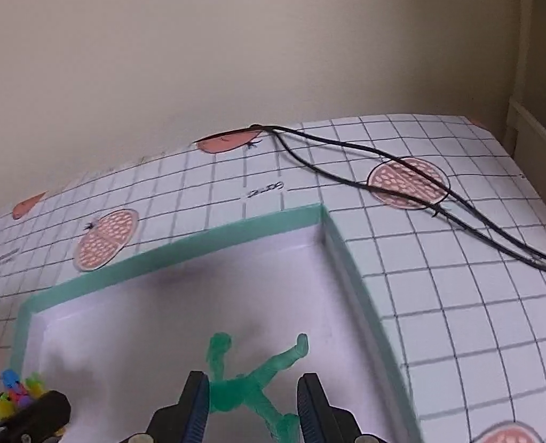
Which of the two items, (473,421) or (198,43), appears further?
(198,43)

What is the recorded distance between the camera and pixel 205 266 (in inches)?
8.17

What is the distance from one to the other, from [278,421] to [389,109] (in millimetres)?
359

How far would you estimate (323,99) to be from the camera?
36.1cm

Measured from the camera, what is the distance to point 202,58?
326 millimetres

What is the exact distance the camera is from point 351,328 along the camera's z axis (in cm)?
16.6

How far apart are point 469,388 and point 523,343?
1.88 inches

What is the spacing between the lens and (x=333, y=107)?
36.7cm

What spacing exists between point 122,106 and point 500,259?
405 mm

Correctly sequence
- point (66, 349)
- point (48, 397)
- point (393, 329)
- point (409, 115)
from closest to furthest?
point (48, 397) → point (393, 329) → point (66, 349) → point (409, 115)

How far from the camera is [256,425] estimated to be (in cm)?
13.7

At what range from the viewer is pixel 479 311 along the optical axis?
16.1 cm

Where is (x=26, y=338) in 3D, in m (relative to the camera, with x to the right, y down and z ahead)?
(-0.180, 0.075, 0.179)

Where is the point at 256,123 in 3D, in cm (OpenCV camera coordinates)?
(-1.7, -11.0, 35.7)

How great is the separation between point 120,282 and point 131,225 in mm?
80

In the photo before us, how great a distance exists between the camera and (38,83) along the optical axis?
31.1 cm

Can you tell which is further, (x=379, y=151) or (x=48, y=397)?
(x=379, y=151)

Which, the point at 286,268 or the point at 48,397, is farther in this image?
the point at 286,268

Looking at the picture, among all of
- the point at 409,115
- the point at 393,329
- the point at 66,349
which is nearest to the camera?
the point at 393,329

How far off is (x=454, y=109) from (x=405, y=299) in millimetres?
304

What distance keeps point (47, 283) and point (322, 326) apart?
0.24m

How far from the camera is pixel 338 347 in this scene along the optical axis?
16.0 centimetres

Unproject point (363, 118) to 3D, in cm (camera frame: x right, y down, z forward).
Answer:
(9.2, -10.8, 31.8)
